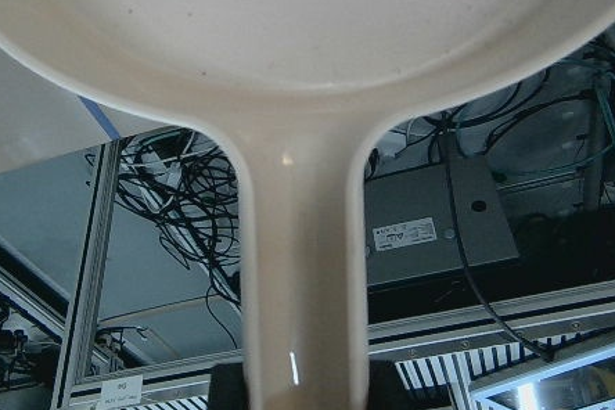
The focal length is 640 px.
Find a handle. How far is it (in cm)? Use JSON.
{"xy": [299, 172], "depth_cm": 17.0}
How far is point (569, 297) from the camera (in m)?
0.866
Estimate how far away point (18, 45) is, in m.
0.172
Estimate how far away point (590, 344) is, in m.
0.818
